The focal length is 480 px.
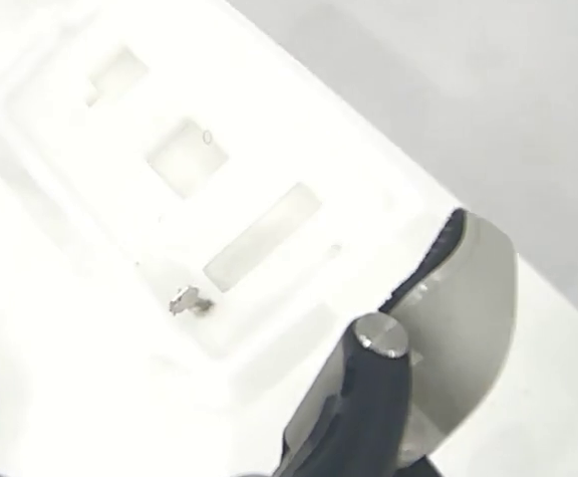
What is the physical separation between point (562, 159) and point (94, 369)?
3.188 ft

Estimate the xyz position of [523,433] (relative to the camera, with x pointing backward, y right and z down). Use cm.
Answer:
(-39.4, 15.7, 13.4)

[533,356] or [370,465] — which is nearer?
[370,465]

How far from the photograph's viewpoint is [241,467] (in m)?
0.38

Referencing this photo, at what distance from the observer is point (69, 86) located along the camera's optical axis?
1.143 ft

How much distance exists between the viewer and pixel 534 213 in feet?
3.40

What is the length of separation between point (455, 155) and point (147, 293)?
80.8 cm

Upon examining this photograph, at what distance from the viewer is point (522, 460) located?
1.290ft

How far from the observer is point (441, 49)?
105.2 cm

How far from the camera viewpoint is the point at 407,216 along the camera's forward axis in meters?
0.36

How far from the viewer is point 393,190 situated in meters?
0.36

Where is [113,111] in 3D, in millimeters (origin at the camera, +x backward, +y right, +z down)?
(-352, -135, -98)

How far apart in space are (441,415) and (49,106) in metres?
0.36

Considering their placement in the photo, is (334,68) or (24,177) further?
(334,68)

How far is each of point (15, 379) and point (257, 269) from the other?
0.743ft

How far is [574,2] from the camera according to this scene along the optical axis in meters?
1.07

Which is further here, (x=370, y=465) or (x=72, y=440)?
(x=72, y=440)
